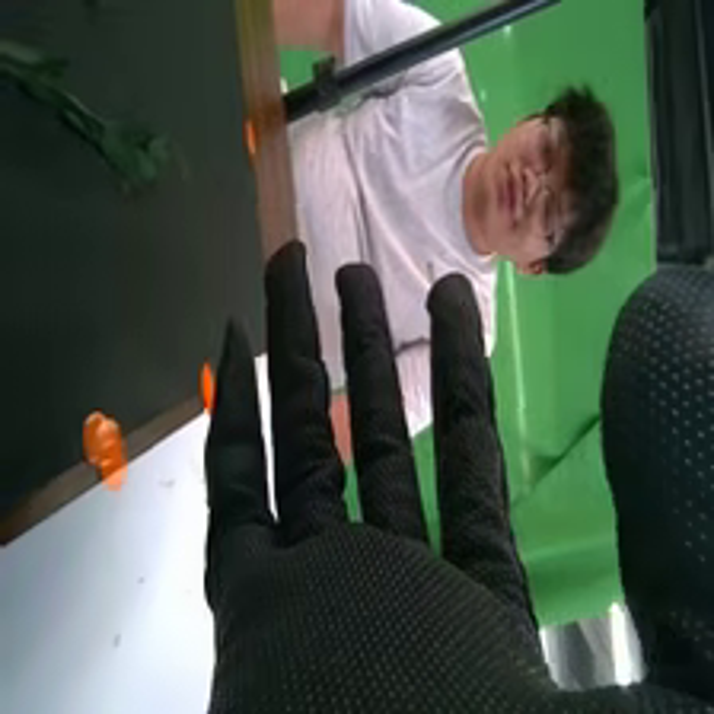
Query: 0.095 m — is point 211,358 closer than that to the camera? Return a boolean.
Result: False
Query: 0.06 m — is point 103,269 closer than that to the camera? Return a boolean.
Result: False
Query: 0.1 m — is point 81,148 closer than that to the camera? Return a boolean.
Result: False
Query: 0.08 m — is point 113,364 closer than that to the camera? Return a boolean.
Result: False
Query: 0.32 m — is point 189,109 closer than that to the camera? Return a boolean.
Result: True
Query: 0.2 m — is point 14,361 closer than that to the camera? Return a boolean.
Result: True
